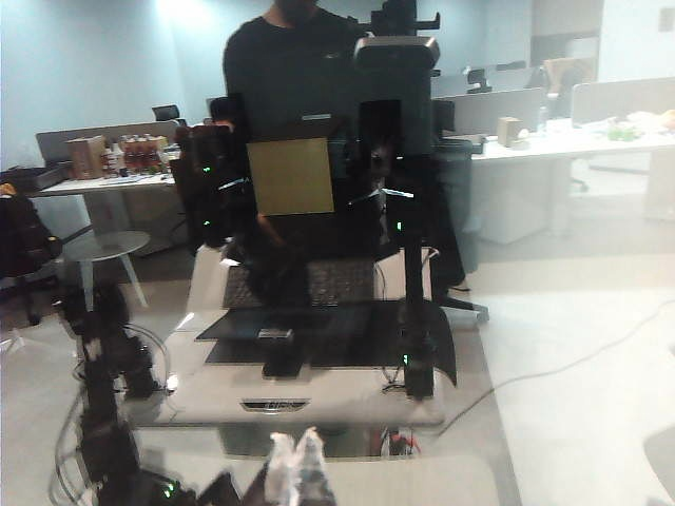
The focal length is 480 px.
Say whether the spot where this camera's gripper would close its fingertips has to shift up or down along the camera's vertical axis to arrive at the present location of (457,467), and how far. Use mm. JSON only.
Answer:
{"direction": "down", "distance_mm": 344}

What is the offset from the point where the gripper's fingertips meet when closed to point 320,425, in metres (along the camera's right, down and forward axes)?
(-0.038, 0.310, 0.864)

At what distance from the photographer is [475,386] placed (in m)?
2.10

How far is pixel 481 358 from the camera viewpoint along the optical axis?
2.28 meters

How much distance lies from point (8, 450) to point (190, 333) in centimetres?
140.9

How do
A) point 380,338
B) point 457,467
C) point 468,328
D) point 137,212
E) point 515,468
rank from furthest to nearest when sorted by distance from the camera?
point 137,212
point 468,328
point 515,468
point 380,338
point 457,467

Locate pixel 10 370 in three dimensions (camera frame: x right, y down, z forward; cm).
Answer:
(-182.8, 65.4, 263.2)

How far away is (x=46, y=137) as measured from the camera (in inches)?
146.25

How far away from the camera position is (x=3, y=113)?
346.4cm

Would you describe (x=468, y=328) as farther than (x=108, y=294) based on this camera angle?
Yes

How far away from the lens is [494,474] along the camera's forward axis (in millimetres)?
826

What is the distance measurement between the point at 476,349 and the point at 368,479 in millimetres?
1632

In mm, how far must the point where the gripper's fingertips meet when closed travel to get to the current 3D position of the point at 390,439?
897

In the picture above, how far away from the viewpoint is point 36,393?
2.41 m

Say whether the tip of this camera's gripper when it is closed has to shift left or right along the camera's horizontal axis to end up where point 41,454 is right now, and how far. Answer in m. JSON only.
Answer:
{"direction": "left", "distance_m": 1.247}

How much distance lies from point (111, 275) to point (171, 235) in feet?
2.21

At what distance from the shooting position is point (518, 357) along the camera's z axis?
225.5 centimetres

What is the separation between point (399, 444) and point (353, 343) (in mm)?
277

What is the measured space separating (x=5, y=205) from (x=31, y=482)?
1876 millimetres

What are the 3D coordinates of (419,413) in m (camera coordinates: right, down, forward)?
(0.149, 0.319, 0.944)

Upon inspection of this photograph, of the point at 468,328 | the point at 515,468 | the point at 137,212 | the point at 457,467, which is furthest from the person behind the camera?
the point at 137,212

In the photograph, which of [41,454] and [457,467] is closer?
[457,467]

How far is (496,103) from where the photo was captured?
3.53 m

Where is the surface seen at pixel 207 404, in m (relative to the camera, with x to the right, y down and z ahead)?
(-0.290, 0.326, 1.025)

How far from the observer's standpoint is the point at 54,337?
2939 millimetres

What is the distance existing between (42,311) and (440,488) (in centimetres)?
326.5

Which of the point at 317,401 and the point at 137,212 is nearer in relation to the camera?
the point at 317,401
